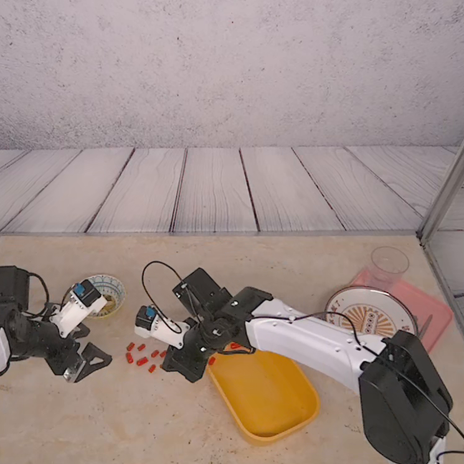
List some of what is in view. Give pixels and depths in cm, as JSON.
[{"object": "clear plastic cup", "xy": [390, 265], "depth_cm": 110.3}]
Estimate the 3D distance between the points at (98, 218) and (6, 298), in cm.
58.9
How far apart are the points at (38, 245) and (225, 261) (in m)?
0.489
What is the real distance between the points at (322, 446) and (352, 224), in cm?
62.5
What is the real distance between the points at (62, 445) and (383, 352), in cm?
62.1
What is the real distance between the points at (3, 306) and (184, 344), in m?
0.307
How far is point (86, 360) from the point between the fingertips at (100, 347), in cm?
9.8
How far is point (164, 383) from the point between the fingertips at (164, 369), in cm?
10.0
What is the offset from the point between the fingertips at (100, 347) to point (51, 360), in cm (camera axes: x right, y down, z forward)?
-6.6, 0.8, -7.9
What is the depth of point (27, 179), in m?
1.145
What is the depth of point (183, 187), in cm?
116.3
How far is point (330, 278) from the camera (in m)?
1.145
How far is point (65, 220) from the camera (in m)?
1.247
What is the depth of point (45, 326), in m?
0.730
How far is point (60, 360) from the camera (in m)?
0.737
